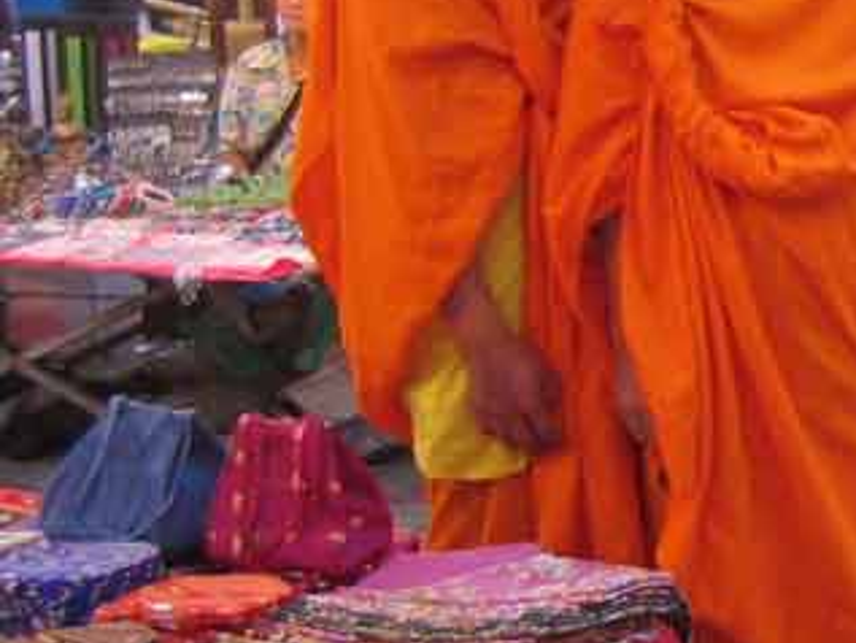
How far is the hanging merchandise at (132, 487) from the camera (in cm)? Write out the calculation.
Edge pixels: (51, 477), (212, 506)
Physical size ≈ 23.5 cm
Apparent size = sqrt((212 - 51)^2 + (506 - 477)^2) = 164 px
Focal length ≈ 2760 px
Distance = focal length * physical size / apparent size = 2760 * 23.5 / 164 = 395.5 cm
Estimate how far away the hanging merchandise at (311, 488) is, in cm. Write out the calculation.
Edge pixels: (203, 542), (397, 544)
Physical size ≈ 27.1 cm
Apparent size = sqrt((397 - 203)^2 + (544 - 542)^2) = 194 px
Distance = focal length * physical size / apparent size = 2760 * 27.1 / 194 = 385.5 cm
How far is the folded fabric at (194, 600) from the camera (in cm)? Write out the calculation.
Edge pixels: (105, 604), (284, 604)
Physical size ≈ 21.9 cm
Apparent size = 284 - 105 = 179 px
Distance = focal length * physical size / apparent size = 2760 * 21.9 / 179 = 337.7 cm
